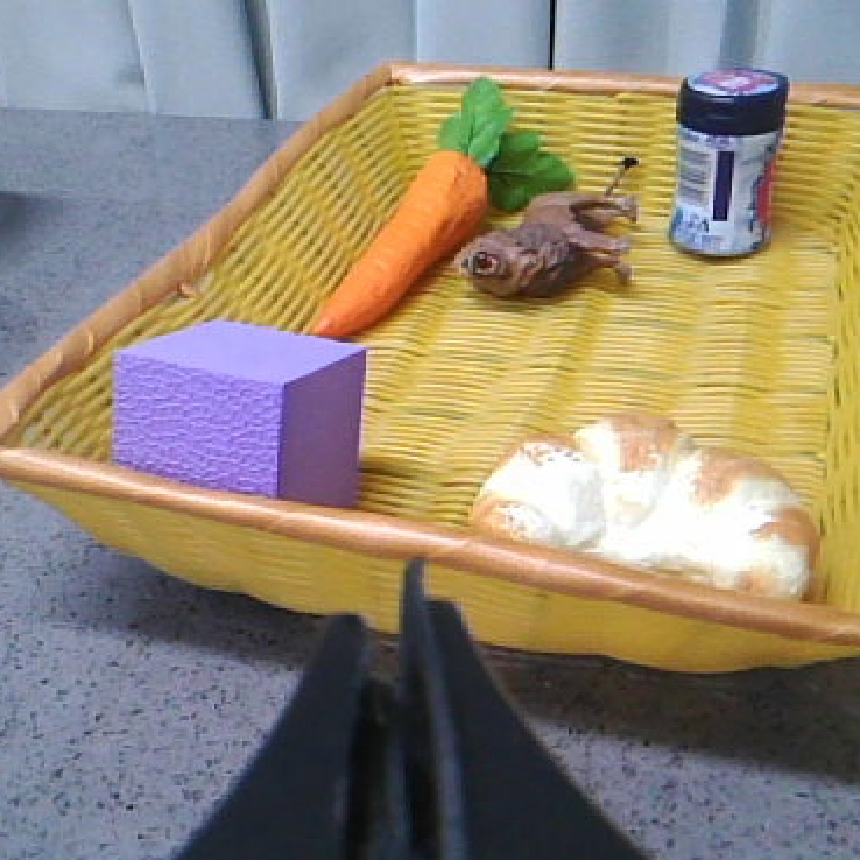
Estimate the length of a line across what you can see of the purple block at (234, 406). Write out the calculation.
Physical span ~ 7.8 cm
Endpoints: (115, 388), (356, 425)
Apparent span = sqrt((356 - 115)**2 + (425 - 388)**2) = 244 px
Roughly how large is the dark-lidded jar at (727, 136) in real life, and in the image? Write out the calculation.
Physical span ~ 8.5 cm
Endpoints: (713, 254), (736, 69)
Apparent span = sqrt((736 - 713)**2 + (254 - 69)**2) = 186 px
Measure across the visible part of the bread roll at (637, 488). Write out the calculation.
Physical span ~ 8.9 cm
Endpoints: (507, 458), (817, 531)
Apparent span = sqrt((817 - 507)**2 + (531 - 458)**2) = 318 px
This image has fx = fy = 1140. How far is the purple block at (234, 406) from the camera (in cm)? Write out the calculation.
Distance = focal length * physical span / apparent span = 1140 * 7.8 / 244 = 36.4 cm
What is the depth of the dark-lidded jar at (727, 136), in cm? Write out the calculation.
Distance = focal length * physical span / apparent span = 1140 * 8.5 / 186 = 52.1 cm
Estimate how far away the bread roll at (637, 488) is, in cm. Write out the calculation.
Distance = focal length * physical span / apparent span = 1140 * 8.9 / 318 = 31.9 cm
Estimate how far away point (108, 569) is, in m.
0.403
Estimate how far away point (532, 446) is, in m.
0.347
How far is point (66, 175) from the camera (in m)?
0.740
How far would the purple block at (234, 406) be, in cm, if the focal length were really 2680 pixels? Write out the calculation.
Distance = focal length * physical span / apparent span = 2680 * 7.8 / 244 = 85.7 cm
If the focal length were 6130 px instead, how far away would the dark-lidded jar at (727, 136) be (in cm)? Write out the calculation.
Distance = focal length * physical span / apparent span = 6130 * 8.5 / 186 = 280.1 cm
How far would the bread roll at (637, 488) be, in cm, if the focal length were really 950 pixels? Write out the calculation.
Distance = focal length * physical span / apparent span = 950 * 8.9 / 318 = 26.6 cm
